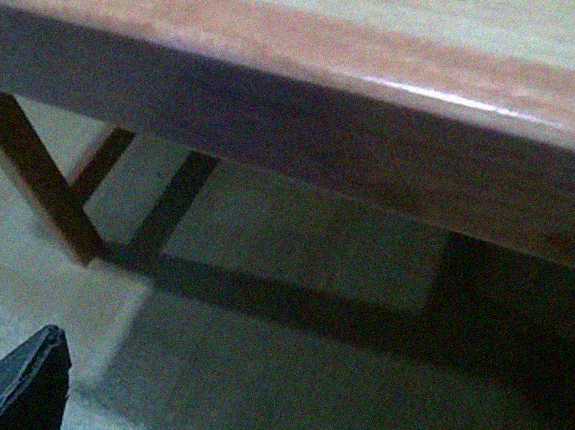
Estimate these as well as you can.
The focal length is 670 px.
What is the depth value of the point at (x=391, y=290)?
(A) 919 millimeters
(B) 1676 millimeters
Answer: A
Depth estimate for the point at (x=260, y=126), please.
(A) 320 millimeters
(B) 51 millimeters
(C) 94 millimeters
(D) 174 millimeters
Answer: D
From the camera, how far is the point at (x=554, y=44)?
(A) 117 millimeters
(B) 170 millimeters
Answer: B
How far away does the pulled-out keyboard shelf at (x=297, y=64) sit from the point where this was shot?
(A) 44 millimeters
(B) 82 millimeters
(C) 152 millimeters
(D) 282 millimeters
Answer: C
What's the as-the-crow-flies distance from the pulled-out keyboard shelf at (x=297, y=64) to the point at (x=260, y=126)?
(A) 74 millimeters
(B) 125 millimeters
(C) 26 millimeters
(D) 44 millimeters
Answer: C
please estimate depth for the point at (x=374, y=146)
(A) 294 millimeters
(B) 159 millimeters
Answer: B
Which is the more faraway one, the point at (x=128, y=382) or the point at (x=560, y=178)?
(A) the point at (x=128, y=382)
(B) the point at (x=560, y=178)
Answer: A
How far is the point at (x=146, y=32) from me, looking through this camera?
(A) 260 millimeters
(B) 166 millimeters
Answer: B
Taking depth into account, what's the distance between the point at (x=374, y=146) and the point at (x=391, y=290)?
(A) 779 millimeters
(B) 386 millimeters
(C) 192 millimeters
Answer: A
